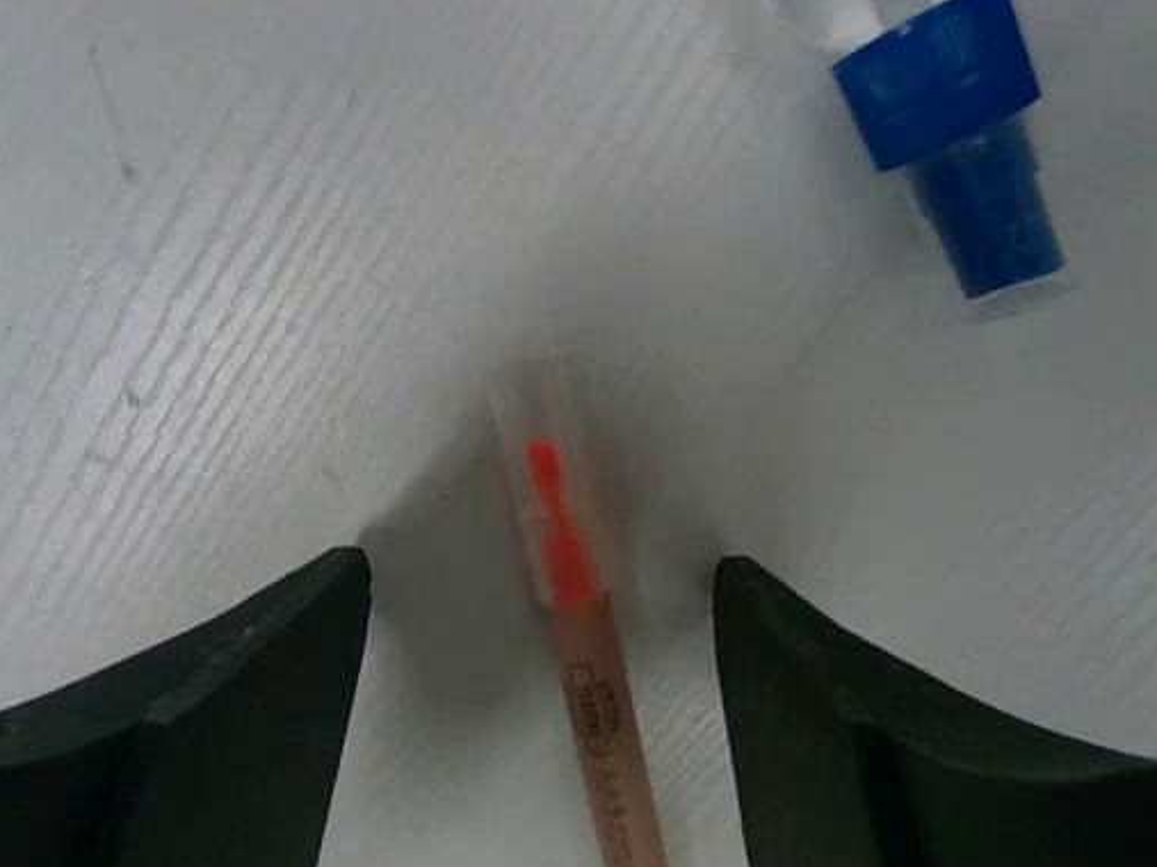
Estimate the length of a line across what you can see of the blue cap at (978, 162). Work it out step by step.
Actual size: about 3.7 cm
Edges: (915, 17), (1030, 280)
Size in the image = sqrt((1030 - 915)^2 + (280 - 17)^2) = 287 px
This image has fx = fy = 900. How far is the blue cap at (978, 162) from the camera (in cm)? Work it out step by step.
Depth = focal length * actual size / size in the image = 900 * 3.7 / 287 = 11.6 cm
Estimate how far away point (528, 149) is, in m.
0.133
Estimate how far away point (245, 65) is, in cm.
13.0
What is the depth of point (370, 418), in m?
0.143
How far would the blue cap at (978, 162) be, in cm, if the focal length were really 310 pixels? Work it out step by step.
Depth = focal length * actual size / size in the image = 310 * 3.7 / 287 = 4.0 cm
